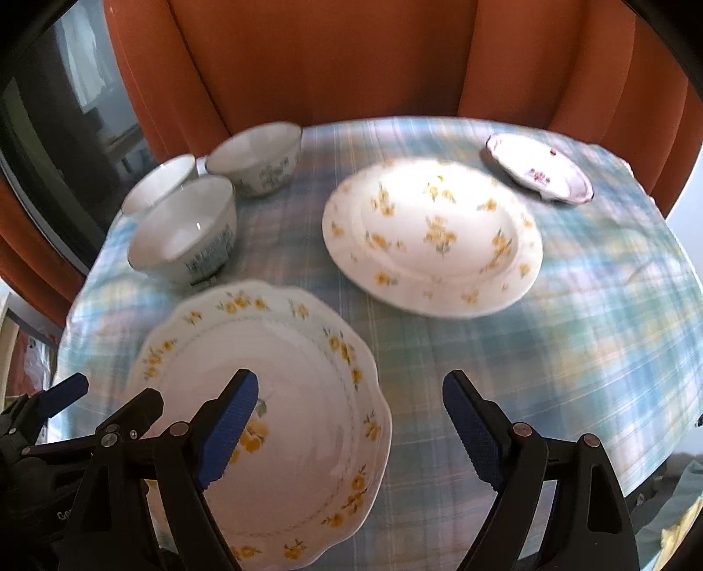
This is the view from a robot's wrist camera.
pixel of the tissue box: can't see any tissue box
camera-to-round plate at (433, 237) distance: 9.7 inches
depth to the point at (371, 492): 4.7 inches
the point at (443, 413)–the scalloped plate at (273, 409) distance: 4.8 inches
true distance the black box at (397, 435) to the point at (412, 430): can't see any black box
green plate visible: no
